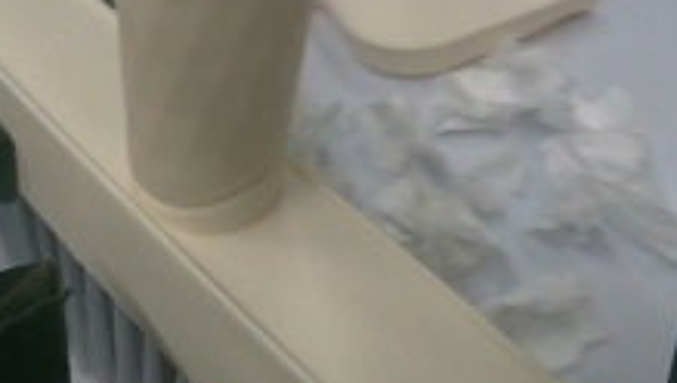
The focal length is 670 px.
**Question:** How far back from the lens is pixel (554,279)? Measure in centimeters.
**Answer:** roughly 22.9 centimeters

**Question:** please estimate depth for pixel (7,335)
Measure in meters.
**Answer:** roughly 0.068 meters

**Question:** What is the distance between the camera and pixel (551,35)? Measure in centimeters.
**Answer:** roughly 29.8 centimeters

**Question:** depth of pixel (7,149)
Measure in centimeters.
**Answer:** roughly 13.8 centimeters

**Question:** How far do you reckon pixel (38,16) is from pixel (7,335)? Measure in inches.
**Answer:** roughly 3.8 inches

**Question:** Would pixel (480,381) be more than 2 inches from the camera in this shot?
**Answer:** yes

